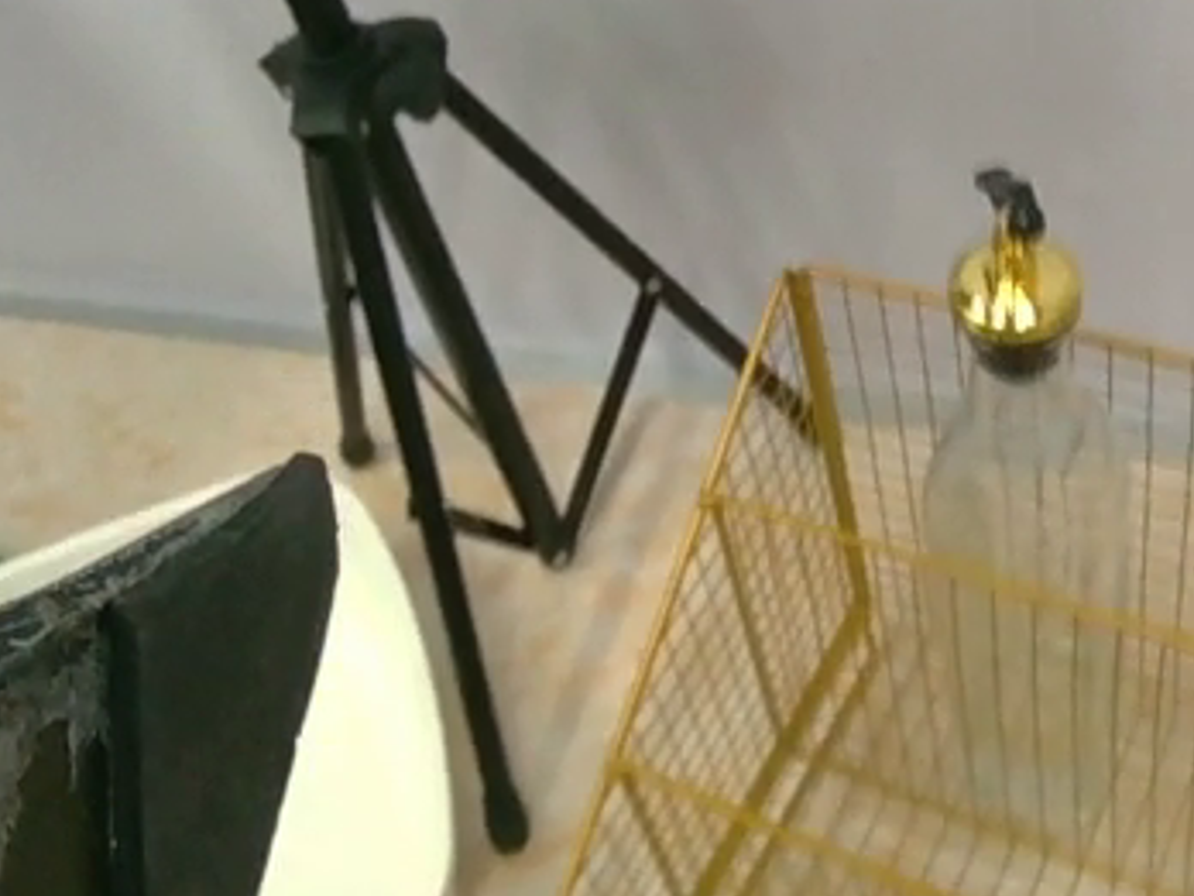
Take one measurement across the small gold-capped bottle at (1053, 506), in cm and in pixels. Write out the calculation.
Physical size ~ 6.1 cm
Edges: (921, 506), (1127, 506)
Size in pixels = 1127 - 921 = 206 px
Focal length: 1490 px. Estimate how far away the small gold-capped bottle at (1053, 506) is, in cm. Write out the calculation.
Depth = focal length * physical size / size in pixels = 1490 * 6.1 / 206 = 44.1 cm
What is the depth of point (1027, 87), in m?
0.641
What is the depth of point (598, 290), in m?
0.813
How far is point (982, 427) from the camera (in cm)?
42.1
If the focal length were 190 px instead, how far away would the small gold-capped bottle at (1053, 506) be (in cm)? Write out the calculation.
Depth = focal length * physical size / size in pixels = 190 * 6.1 / 206 = 5.6 cm
